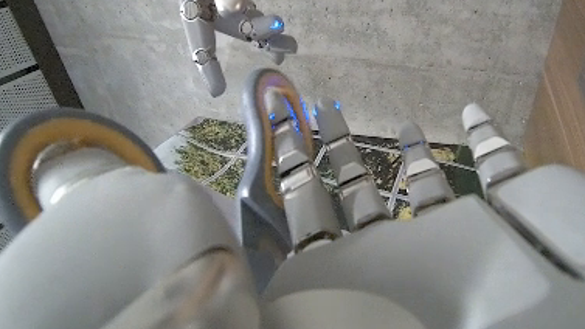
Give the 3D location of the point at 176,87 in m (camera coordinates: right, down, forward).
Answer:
(-0.376, -0.238, 1.172)

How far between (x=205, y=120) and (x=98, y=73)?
550mm

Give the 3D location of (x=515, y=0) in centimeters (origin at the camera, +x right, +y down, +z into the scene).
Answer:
(44.5, -29.9, 62.0)

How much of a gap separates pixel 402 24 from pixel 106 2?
2.973 feet

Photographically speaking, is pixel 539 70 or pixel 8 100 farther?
pixel 8 100

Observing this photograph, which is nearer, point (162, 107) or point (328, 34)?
point (328, 34)

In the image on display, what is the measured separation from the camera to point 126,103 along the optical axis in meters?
1.32

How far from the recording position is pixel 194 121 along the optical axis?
3.341 ft

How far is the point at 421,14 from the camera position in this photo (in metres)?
0.71

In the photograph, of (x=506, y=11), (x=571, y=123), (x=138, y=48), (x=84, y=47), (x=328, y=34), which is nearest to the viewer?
(x=571, y=123)

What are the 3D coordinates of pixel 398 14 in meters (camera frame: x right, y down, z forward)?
(0.239, -0.311, 0.733)

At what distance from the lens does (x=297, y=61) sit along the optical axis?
91.2 cm

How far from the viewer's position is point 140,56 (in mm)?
1162

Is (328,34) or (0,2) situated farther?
(0,2)

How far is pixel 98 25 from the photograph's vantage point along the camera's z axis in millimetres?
1167

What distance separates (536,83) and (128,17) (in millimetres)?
1134

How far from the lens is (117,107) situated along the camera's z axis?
1366 millimetres

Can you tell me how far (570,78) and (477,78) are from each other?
0.778 ft

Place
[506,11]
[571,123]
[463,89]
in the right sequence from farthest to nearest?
[463,89], [506,11], [571,123]

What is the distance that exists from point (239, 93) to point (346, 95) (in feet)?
1.13

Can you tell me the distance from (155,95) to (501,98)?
3.513 ft

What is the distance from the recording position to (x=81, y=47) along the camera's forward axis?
4.150 ft

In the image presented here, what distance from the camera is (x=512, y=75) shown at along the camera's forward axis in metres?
0.70
